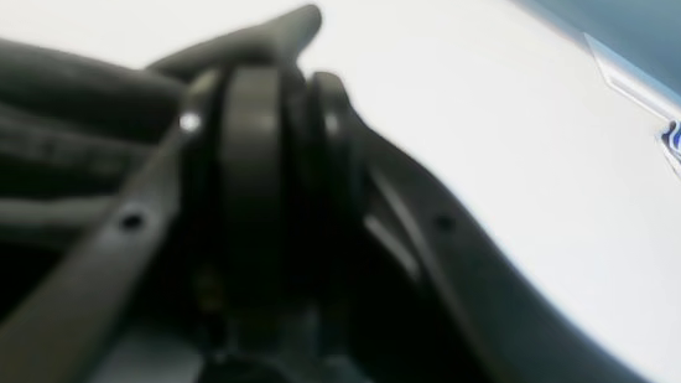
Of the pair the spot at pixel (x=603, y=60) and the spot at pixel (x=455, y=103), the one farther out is the spot at pixel (x=603, y=60).
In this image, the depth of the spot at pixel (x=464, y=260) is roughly 78 mm.
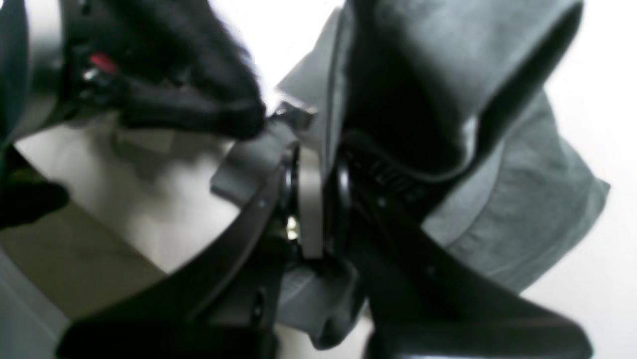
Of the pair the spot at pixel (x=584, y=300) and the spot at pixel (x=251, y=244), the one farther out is the spot at pixel (x=584, y=300).
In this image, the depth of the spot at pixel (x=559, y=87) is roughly 204 mm.
